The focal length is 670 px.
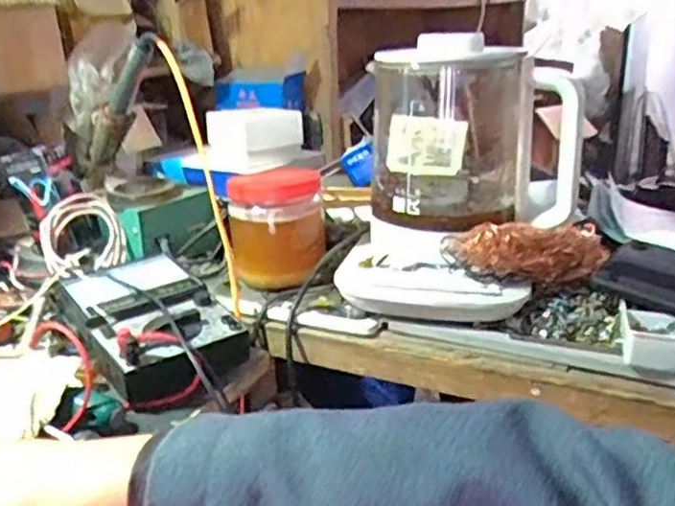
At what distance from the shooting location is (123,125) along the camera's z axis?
26.95 inches

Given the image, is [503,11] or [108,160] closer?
[108,160]

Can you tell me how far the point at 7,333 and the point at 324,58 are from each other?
666 mm

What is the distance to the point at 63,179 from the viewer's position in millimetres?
702

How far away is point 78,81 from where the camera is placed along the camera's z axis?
767 millimetres

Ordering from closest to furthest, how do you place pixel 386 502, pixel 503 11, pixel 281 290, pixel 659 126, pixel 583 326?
pixel 386 502 → pixel 583 326 → pixel 281 290 → pixel 503 11 → pixel 659 126

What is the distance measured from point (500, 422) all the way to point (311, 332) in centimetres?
33.5

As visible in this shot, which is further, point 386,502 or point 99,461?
point 99,461

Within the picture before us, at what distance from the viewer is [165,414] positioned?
1.604 feet

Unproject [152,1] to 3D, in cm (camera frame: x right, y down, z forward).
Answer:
(-27.4, -37.4, 98.9)

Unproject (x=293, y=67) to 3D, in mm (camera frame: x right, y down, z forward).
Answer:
(-71, -300, 1087)

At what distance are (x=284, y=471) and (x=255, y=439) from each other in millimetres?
20

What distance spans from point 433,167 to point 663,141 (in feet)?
5.192

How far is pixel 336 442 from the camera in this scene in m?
0.263

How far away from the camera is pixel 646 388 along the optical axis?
1.589 feet

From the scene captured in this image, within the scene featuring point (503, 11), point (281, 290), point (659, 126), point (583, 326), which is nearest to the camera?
point (583, 326)

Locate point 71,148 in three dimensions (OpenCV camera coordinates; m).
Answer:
(-0.329, -0.130, 0.817)

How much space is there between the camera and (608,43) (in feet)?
6.137

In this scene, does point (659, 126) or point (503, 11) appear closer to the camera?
point (503, 11)

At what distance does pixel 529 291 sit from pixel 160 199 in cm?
39.7

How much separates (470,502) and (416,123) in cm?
57.9

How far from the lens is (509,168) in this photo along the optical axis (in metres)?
0.609

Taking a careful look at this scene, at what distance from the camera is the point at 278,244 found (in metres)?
0.625
